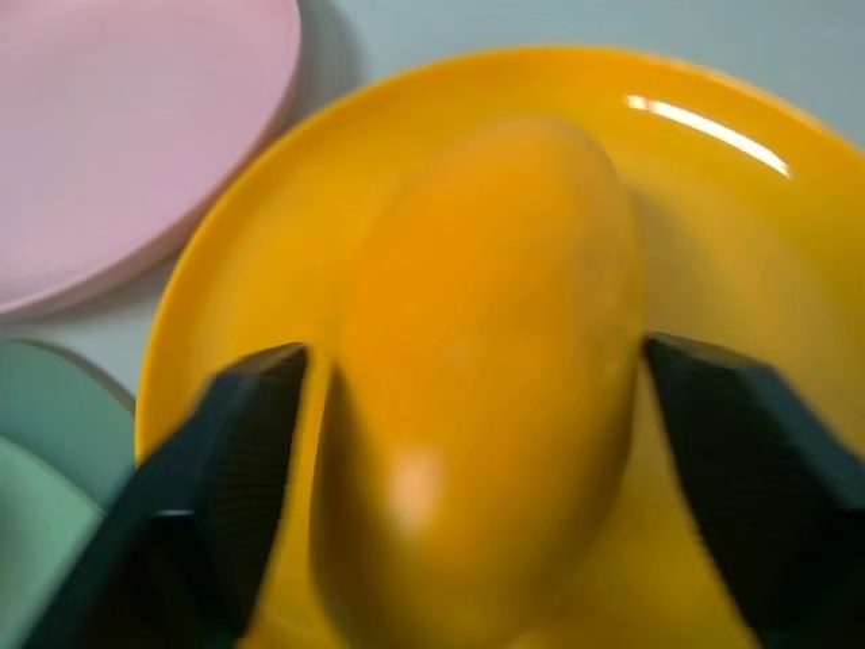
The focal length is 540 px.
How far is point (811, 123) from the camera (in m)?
0.14
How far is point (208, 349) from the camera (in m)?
0.14
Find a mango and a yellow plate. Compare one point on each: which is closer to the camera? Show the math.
Mango: pixel (476, 426), depth ≈ 7.8 cm
Yellow plate: pixel (725, 291), depth ≈ 14.5 cm
Compare the depths: 7.8 < 14.5
Closer to the camera: mango
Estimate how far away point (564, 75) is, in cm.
16.8
